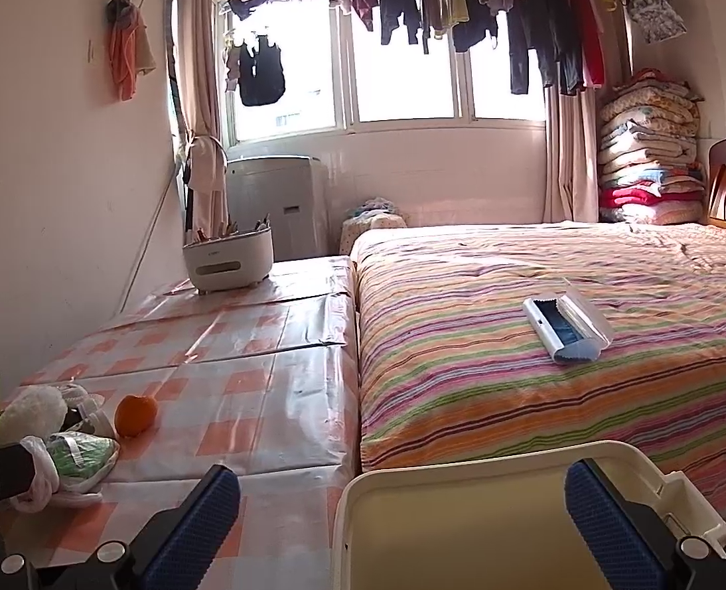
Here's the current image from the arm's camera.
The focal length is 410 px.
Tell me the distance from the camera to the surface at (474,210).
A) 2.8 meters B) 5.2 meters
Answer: A)
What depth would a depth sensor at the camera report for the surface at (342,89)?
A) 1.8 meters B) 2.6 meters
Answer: B)
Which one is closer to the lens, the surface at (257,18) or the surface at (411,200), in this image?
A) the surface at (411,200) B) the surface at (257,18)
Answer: B)
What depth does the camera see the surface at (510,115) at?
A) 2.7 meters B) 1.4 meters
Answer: A)
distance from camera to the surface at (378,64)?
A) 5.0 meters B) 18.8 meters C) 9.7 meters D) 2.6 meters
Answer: D)
